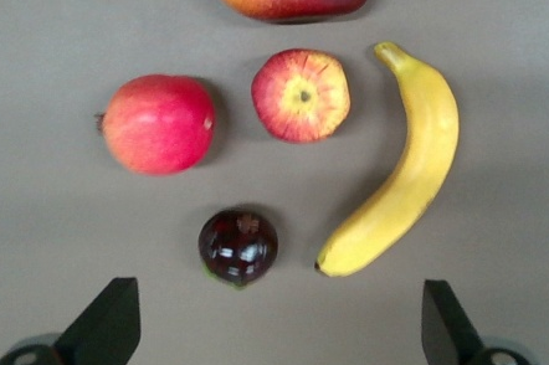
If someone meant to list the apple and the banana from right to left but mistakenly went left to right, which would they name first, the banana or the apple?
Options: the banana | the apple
the apple
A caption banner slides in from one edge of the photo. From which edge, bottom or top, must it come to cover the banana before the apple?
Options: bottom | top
bottom
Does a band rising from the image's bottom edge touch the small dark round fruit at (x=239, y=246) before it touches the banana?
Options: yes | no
yes
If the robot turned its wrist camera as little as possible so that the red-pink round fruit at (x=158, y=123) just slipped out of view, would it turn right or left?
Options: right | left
right
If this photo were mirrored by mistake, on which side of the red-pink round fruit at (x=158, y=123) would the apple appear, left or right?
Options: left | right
left
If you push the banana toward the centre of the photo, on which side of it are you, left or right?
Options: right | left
right
